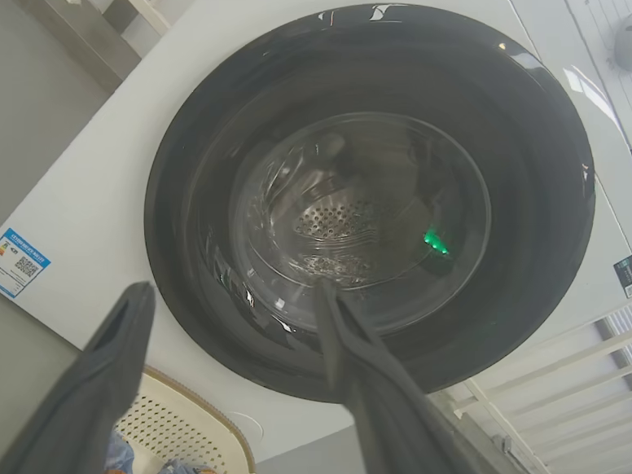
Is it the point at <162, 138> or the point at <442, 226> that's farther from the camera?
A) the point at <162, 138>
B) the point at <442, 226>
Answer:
B
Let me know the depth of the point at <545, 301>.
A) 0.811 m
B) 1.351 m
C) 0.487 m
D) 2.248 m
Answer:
C
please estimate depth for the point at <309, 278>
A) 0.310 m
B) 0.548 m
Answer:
B
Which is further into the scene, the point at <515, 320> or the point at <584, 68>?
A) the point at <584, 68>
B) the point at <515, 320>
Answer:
B
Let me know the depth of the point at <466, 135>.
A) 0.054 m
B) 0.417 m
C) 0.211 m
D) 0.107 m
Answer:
B
